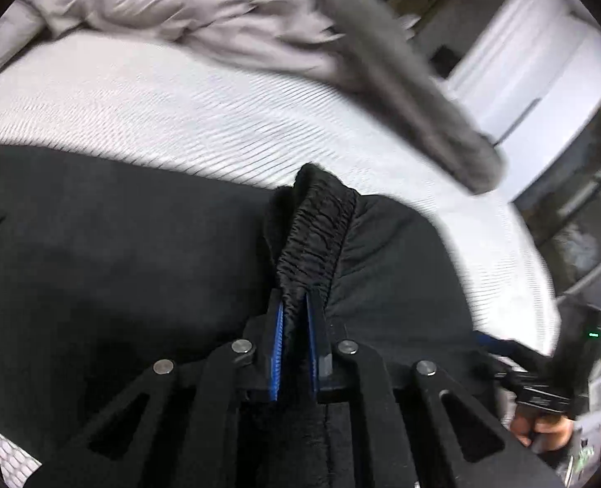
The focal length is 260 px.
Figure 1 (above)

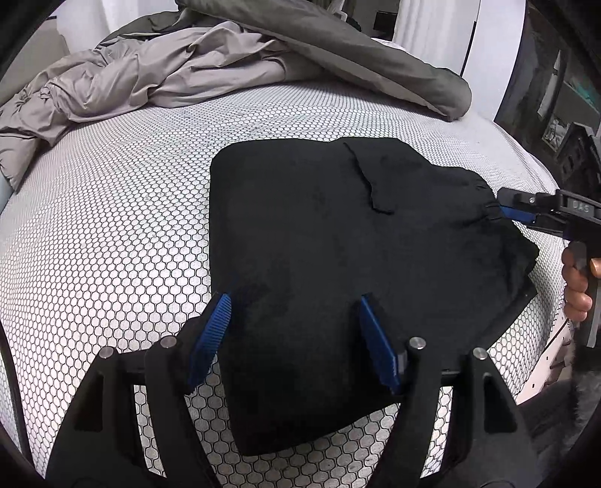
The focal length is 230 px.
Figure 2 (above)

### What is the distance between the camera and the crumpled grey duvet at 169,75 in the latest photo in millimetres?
Around 428 mm.

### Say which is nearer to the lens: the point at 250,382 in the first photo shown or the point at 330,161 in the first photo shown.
the point at 250,382 in the first photo shown

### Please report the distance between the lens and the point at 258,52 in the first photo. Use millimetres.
Somewhere near 439 mm.

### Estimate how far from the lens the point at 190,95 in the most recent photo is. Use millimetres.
Its depth is about 472 mm.

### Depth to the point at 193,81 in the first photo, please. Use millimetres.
353 mm, roughly.

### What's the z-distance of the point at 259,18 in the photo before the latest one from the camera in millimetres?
Approximately 403 mm.

